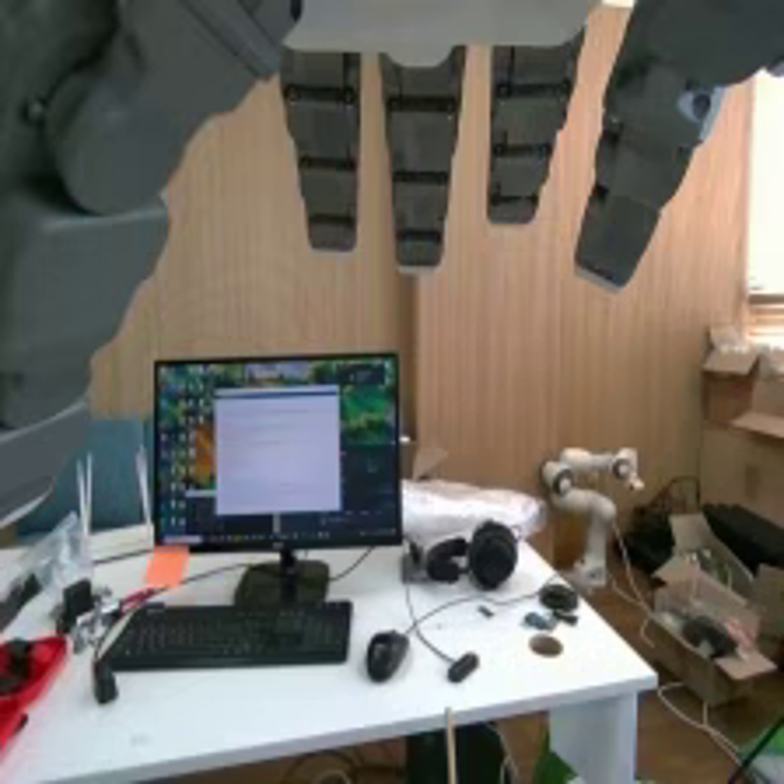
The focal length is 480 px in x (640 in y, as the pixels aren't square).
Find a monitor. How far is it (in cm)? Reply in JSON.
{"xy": [288, 456], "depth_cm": 104.6}
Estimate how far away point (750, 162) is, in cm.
310.8
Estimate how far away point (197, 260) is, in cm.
257.2
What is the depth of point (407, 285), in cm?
281.3
